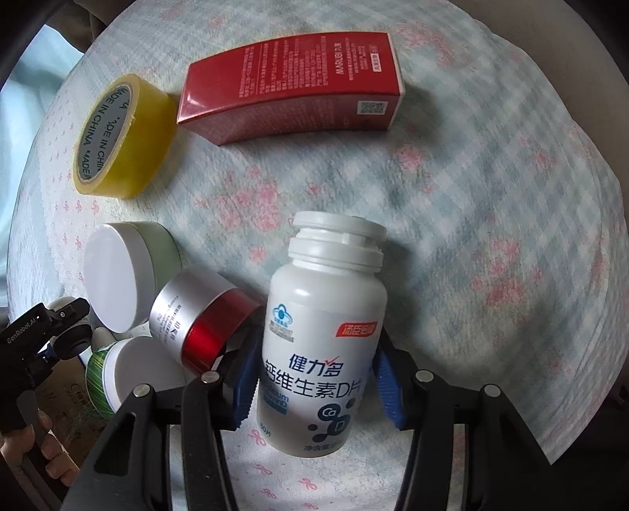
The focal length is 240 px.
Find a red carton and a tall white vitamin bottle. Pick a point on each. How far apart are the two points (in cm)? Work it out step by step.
Red carton: at (333, 80), depth ≈ 7.7 cm
Tall white vitamin bottle: at (326, 304), depth ≈ 8.0 cm
Offset across the image ≈ 8.9 cm
Depth offset = 8.0 − 7.7 = 0.3 cm
Distance = √(offset across the image² + depth offset²) = √(8.9² + 0.3²) = 8.9 cm
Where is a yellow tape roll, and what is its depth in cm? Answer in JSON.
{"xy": [142, 128], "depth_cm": 10.2}
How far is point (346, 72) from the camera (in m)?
0.075
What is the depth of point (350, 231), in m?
0.086
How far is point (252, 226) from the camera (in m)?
0.138
